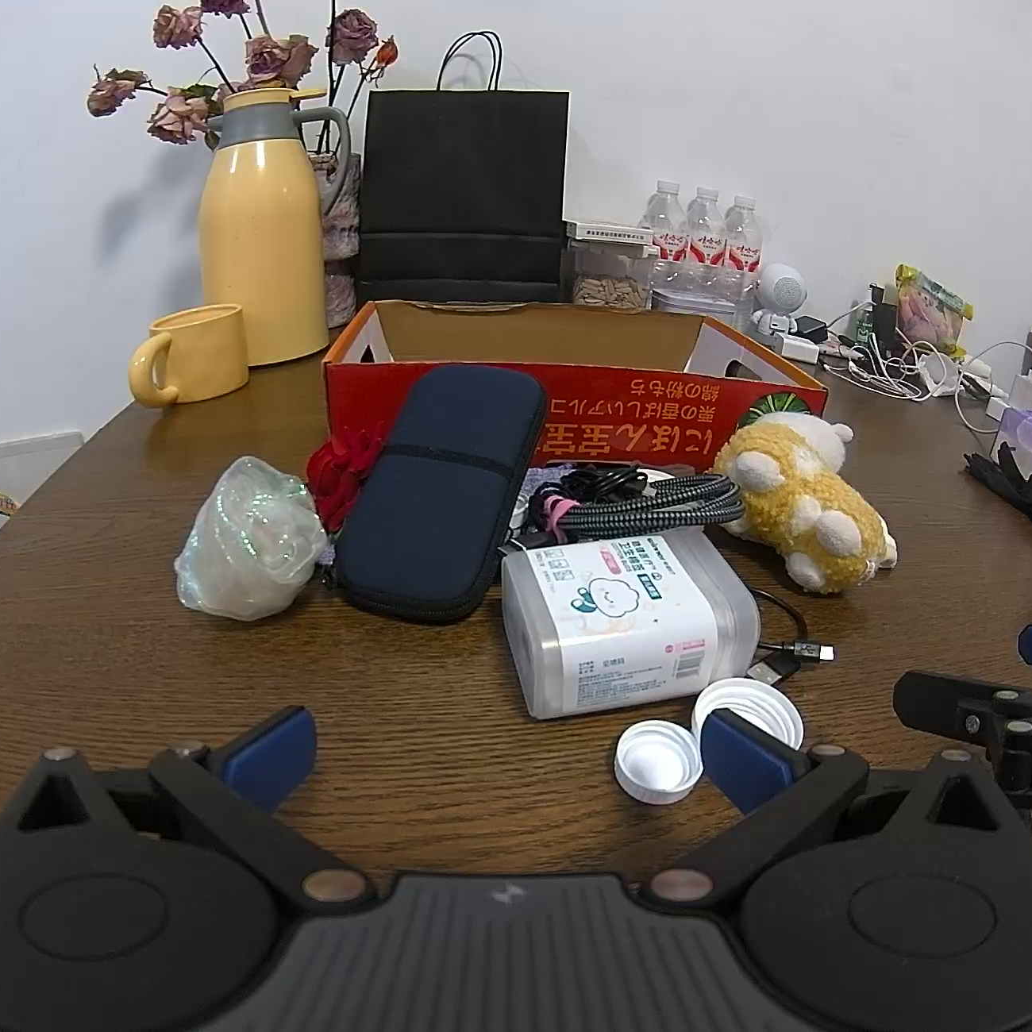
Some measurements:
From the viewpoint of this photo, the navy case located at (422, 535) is 246 mm away.
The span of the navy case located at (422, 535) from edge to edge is 67 mm.
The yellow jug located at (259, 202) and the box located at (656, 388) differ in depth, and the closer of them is the box.
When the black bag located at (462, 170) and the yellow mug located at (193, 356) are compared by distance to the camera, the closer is the yellow mug.
